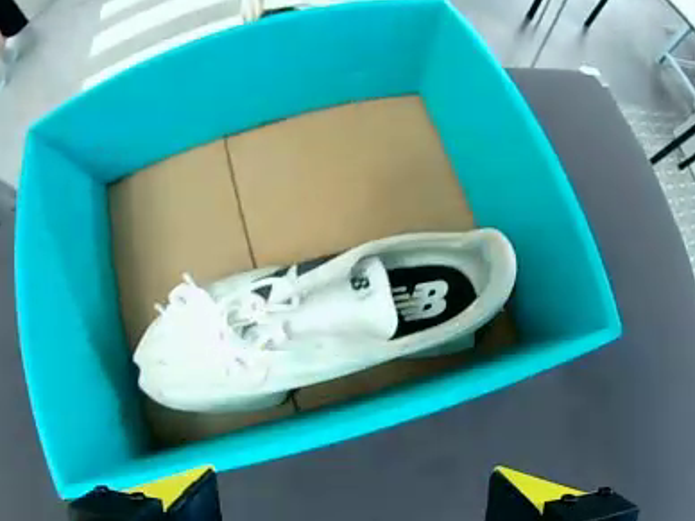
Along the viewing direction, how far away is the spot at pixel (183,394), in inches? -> I'd say 9.3in.
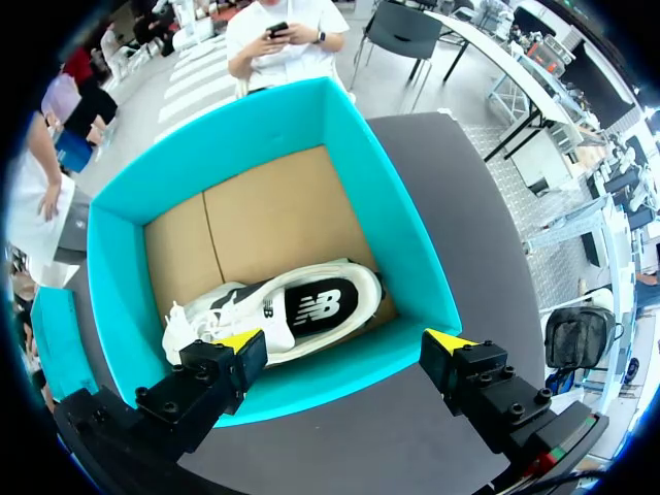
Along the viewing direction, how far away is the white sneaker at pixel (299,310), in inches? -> I'd say 9.2in.
